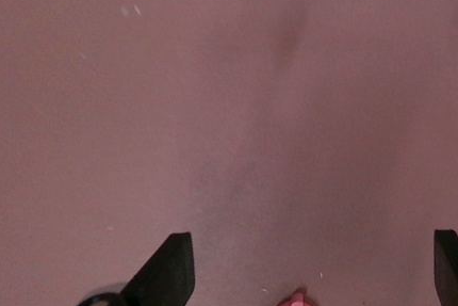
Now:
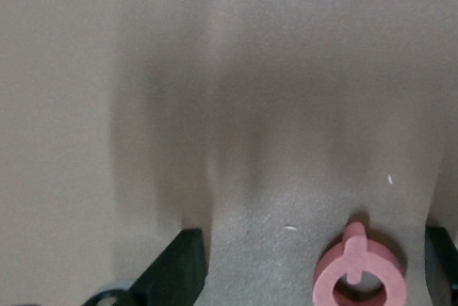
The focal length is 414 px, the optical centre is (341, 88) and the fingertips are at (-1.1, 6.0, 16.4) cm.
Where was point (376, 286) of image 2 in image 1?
out of view
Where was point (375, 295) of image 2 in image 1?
out of view
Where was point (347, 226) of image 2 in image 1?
[294, 294]
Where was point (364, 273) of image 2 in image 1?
out of view
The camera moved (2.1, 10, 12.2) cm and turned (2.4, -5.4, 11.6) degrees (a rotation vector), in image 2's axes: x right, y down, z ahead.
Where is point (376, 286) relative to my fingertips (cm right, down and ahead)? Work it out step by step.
Same point in image 1: out of view, so can't triangulate
Estimated depth ≈ 15.0 cm
Right of the camera = (x - centre x) · depth / focal length = (376 - 341) · 15.0 / 414 = 1.3 cm
Down from the camera = (y - centre y) · depth / focal length = (286 - 88) · 15.0 / 414 = 7.2 cm
Offset = (right, down, depth) - fingertips = (1.3, 7.2, 15.0) - (-1.1, 6.0, 16.4) = (2.4, 1.2, -1.4) cm
Between the fingers? maybe
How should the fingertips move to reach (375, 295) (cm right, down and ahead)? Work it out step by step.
Same point in image 1: out of view, so can't triangulate
Estimated depth ≈ 15.1 cm
Right of the camera = (x - centre x) · depth / focal length = (375 - 341) · 15.1 / 414 = 1.2 cm
Down from the camera = (y - centre y) · depth / focal length = (295 - 88) · 15.1 / 414 = 7.5 cm
Offset = (right, down, depth) - fingertips = (1.2, 7.5, 15.1) - (-1.1, 6.0, 16.4) = (2.3, 1.5, -1.3) cm
Between the fingers? maybe
